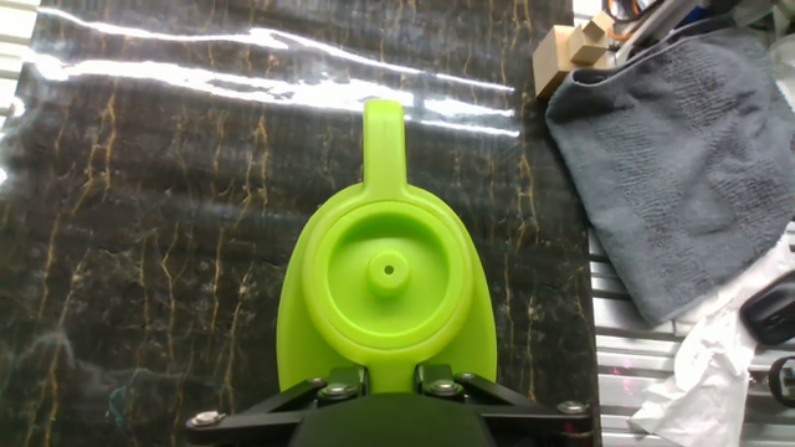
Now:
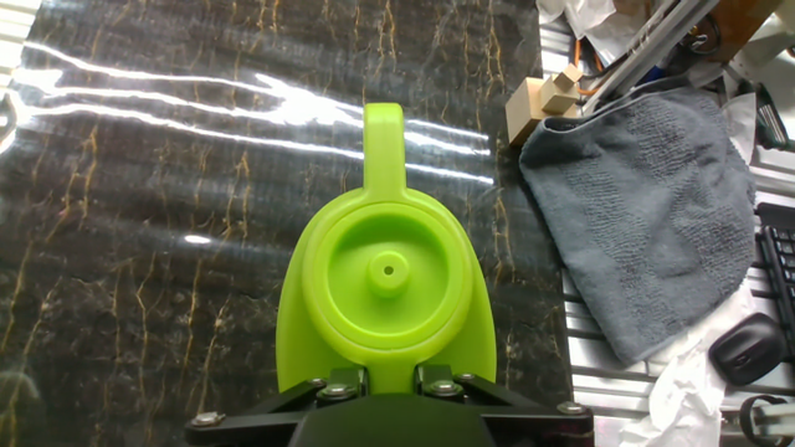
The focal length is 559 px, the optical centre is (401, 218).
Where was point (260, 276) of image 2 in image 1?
[281, 243]
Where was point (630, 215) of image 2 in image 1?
[662, 170]
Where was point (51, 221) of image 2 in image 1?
[76, 194]
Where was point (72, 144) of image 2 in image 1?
[91, 115]
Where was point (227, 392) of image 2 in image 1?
[254, 357]
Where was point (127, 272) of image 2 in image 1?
[152, 242]
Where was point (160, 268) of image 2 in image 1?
[184, 238]
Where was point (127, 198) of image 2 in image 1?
[148, 167]
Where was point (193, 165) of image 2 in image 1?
[211, 132]
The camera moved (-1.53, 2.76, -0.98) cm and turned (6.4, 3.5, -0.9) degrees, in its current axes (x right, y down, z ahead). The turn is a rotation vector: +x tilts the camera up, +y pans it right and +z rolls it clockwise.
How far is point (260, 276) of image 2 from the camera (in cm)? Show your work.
In image 1: (281, 243)
Lens distortion: small
Without the rotation = (281, 243) rotated by (-6.4, -3.5, 0.9) degrees = (242, 305)
Disparity in y = 305 - 276 = 29 px
Pixels from centre = 305 - 218 = 87 px
Depth = (focal length · move down - pixels from centre · move ahead) / disparity = (559 · 2.76 - 87 · (-0.98)) / 29 = (1542.84 - (-85.26)) / 29 = 1628.1 / 29 = 56.1 cm
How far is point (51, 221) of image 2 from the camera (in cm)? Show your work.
In image 1: (76, 194)
Lens distortion: small
Without the rotation = (76, 194) rotated by (-6.4, -3.5, 0.9) degrees = (28, 251)
Disparity in y = 251 - 221 = 30 px
Pixels from centre = 251 - 218 = 33 px
Depth = (focal length · move down - pixels from centre · move ahead) / disparity = (559 · 2.76 - 33 · (-0.98)) / 30 = (1542.84 - (-32.34)) / 30 = 1575.18 / 30 = 52.5 cm
